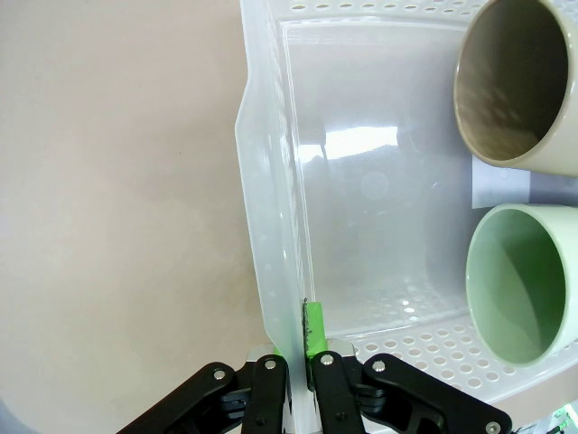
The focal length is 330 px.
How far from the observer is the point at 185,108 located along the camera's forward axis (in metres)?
0.18

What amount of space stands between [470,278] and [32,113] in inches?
13.04

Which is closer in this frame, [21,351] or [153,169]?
[153,169]

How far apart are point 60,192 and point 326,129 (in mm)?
194

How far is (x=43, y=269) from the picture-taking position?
0.22 m

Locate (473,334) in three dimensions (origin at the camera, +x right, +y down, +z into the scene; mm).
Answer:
(127, 77, 191)

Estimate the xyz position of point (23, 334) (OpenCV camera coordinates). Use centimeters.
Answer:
(-27.0, 11.4, 24.0)

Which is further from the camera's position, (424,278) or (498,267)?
(424,278)

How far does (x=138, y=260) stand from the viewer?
209mm

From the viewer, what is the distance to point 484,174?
187 mm

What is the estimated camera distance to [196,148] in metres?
0.19

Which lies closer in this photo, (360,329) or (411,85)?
(411,85)

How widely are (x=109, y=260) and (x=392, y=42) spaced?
0.779 ft

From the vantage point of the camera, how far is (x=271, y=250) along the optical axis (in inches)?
4.01

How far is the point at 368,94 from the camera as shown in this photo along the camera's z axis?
178 millimetres

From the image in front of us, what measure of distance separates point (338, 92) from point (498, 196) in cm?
12.8

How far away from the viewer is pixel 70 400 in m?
0.26

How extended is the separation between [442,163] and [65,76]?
26.4cm

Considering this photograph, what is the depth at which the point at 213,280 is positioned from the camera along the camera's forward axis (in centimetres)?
20.9

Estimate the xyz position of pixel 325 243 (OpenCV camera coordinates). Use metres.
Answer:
(0.023, 0.013, 0.199)

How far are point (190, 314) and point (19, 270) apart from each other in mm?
174
